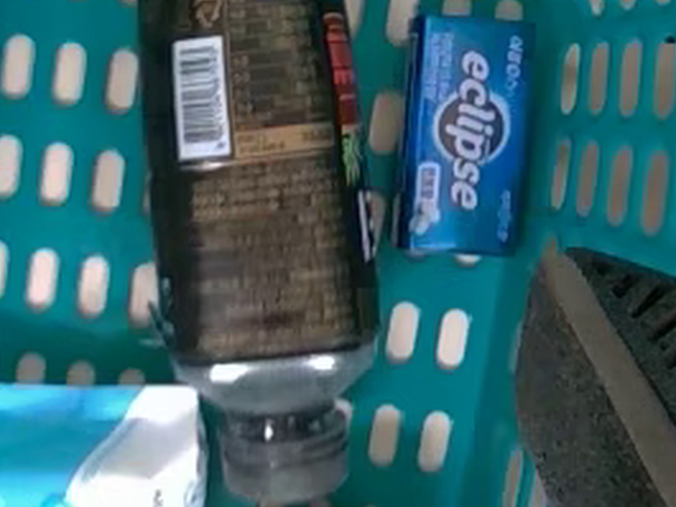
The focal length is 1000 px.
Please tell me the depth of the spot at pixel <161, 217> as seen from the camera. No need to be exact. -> 28 cm or so.
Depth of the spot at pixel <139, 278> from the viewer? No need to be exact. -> About 34 cm.
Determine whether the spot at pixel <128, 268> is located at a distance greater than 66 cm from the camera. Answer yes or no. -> No
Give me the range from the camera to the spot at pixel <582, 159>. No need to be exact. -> It's 31 cm away.
